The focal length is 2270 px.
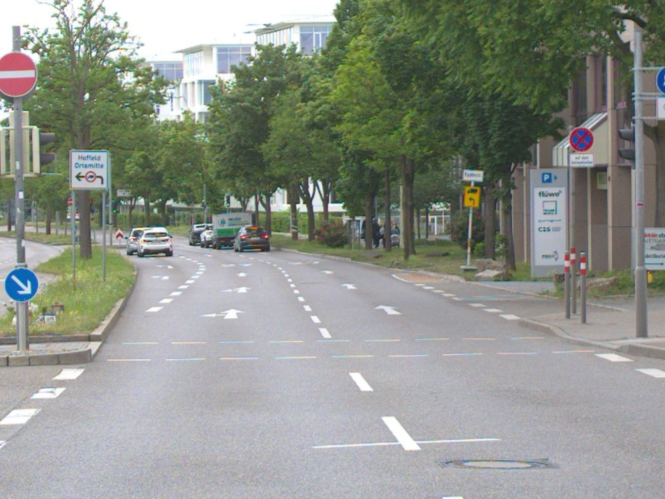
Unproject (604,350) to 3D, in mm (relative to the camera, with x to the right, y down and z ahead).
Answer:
(3524, 1299, 29465)

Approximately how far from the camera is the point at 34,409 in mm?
20489

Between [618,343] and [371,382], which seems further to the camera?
[618,343]

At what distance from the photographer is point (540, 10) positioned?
150ft

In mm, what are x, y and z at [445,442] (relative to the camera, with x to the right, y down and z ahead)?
(844, 1433, 17020)

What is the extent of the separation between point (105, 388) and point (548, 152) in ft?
153

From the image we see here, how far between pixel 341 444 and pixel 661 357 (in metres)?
10.9

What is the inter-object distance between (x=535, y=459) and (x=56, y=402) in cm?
700

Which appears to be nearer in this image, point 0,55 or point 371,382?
point 371,382

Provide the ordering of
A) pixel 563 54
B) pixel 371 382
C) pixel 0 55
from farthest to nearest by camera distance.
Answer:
1. pixel 563 54
2. pixel 0 55
3. pixel 371 382

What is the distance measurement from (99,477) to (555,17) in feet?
104

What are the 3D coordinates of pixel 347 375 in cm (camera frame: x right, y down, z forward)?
(16, 137, 2488)

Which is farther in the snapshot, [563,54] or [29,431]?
[563,54]

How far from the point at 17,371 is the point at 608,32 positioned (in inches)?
830

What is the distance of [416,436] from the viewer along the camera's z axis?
57.3 ft

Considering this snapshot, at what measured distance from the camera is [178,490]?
45.7ft

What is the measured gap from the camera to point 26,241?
27257mm

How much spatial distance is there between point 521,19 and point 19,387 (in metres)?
23.9

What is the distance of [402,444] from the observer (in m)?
16.9

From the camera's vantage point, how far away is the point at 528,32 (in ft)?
148

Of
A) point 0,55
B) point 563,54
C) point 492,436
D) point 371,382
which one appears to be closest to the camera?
point 492,436

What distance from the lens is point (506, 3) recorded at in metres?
45.5

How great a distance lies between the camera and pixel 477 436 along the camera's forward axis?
57.1 feet
